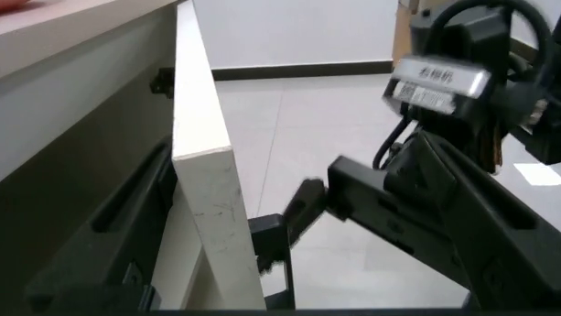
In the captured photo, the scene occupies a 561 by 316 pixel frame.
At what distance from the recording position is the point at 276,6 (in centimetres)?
147.0

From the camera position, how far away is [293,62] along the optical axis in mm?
1615

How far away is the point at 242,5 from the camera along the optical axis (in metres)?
1.472

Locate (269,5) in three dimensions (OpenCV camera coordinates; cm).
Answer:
(-5.4, -73.7, 146.8)

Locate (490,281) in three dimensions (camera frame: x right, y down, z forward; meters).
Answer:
(0.060, 0.035, 0.085)

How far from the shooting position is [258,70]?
1.627 m

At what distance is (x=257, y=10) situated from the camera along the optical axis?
1.482 metres

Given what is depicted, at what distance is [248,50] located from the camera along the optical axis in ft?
5.219

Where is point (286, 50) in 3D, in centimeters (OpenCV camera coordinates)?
(3.3, -56.0, 158.4)

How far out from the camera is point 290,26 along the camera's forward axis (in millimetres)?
1512

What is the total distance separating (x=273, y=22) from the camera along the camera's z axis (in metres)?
1.507

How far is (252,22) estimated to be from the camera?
151.2cm
